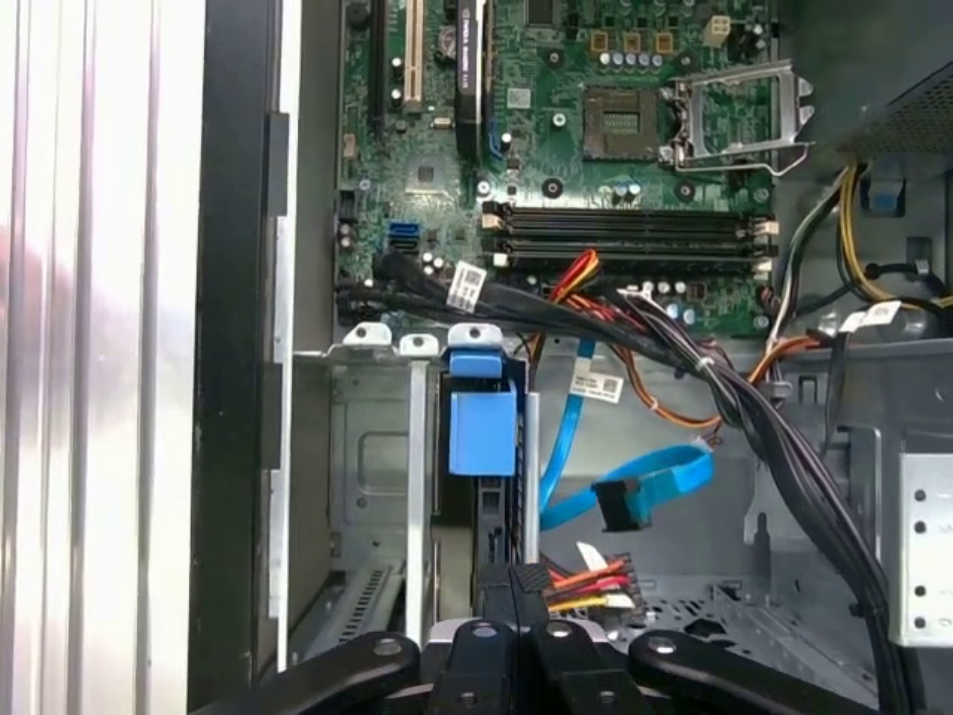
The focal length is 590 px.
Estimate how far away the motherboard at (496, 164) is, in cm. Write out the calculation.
True span ≈ 23.1 cm
Edges: (340, 163), (763, 168)
Span in the image = √((763 - 340)² + (168 - 163)²) = 423 px
Depth = focal length × true span / span in the image = 590 × 23.1 / 423 = 32.2 cm
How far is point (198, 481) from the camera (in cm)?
17.1
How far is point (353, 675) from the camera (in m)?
0.098
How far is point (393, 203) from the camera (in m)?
0.330
